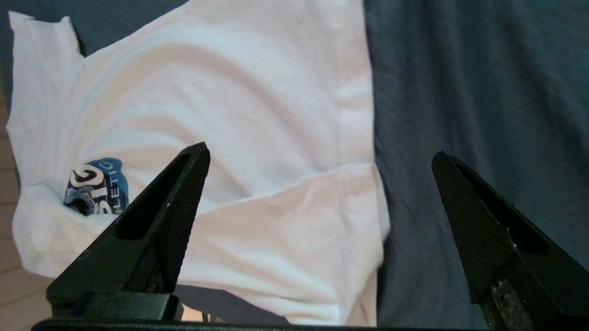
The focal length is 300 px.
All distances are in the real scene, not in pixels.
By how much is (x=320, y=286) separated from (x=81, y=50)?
0.443 metres

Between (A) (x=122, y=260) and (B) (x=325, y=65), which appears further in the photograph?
(B) (x=325, y=65)

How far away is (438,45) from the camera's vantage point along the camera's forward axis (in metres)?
0.199

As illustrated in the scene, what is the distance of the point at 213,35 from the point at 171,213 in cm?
25.5

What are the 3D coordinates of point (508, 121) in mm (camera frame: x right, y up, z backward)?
(135, 28, -186)

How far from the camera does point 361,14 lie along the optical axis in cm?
21.8

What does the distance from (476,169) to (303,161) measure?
12.7 centimetres

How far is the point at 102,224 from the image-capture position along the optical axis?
394 mm

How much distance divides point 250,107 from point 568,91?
0.229 metres

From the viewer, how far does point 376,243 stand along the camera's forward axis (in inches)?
8.88

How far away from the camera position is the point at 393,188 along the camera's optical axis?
221 mm

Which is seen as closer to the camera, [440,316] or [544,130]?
[544,130]

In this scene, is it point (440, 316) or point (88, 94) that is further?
point (88, 94)

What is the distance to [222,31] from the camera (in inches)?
11.33

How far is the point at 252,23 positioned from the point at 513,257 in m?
0.267

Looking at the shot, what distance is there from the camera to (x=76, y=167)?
399 mm

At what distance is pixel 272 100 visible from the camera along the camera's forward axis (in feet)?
0.876

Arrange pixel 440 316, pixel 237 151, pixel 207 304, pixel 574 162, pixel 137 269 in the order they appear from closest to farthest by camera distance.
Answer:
pixel 137 269 < pixel 574 162 < pixel 440 316 < pixel 237 151 < pixel 207 304

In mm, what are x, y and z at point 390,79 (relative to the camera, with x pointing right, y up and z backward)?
(69, 63, -216)

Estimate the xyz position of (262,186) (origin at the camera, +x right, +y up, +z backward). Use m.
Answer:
(-0.030, -0.019, -0.274)

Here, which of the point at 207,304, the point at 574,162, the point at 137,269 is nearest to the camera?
the point at 137,269

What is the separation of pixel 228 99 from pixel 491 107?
0.219 metres

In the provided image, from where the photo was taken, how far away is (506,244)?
0.076m
